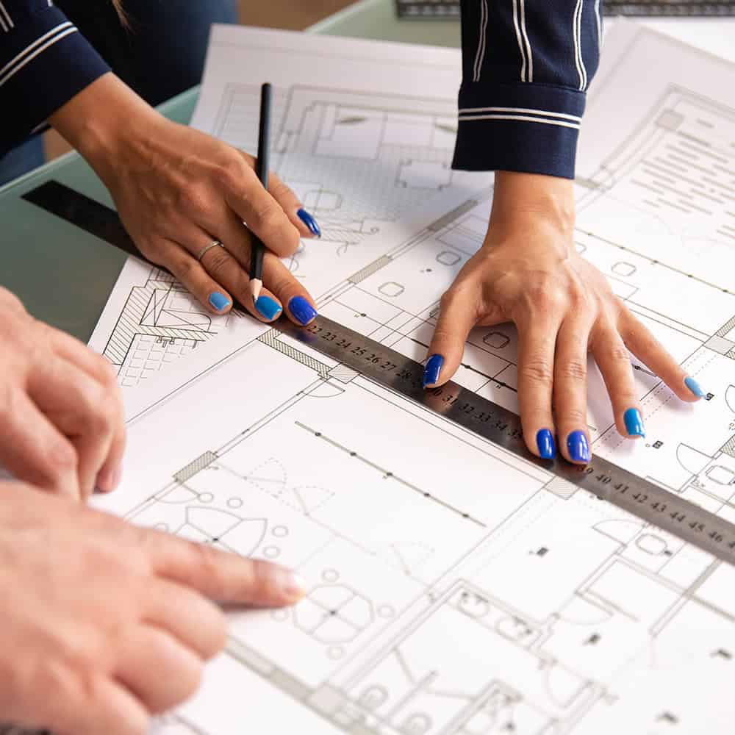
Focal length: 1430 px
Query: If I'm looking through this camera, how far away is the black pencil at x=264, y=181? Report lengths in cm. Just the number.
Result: 85.0
